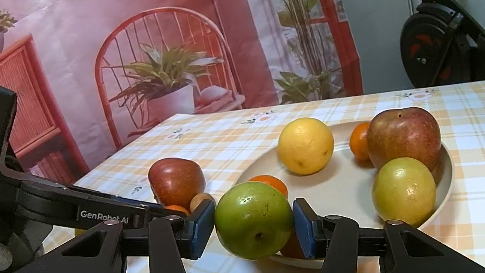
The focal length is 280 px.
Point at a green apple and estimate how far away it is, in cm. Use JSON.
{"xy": [253, 219], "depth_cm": 12.3}
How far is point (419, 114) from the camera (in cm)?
18.9
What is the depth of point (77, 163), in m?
0.70
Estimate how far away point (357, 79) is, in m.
1.03
